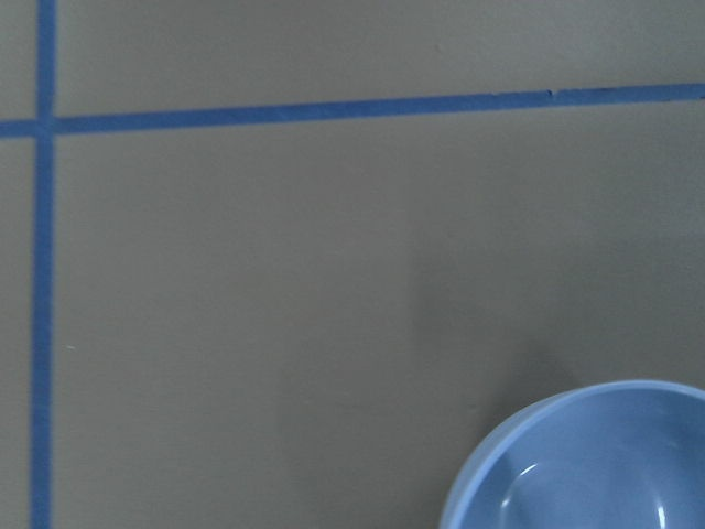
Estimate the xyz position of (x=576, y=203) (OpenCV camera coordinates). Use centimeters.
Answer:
(11.9, -3.4, 27.3)

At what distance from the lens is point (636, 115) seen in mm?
280

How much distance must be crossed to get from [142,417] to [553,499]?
201 mm

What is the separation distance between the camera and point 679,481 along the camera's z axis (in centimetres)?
23.8

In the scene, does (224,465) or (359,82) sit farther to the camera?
(359,82)

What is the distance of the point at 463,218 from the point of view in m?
0.268

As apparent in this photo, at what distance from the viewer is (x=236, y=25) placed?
27.4 centimetres

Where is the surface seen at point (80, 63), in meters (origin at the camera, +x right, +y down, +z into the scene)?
(-0.142, -0.107, 0.267)

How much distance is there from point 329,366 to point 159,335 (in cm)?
8.6

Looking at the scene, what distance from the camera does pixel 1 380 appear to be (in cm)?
24.7

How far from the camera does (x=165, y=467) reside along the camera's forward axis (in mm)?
247

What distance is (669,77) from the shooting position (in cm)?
28.3

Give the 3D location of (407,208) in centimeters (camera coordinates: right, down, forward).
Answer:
(2.9, -3.0, 26.8)

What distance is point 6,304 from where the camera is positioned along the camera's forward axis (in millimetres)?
251

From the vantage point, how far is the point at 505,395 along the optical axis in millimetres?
259

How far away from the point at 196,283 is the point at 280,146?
0.273 ft

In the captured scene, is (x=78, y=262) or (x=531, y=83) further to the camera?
(x=531, y=83)

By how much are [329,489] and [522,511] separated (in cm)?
9.2

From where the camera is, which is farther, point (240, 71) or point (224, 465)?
point (240, 71)

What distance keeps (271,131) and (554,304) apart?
0.173m

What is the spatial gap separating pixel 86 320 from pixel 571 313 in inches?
9.67
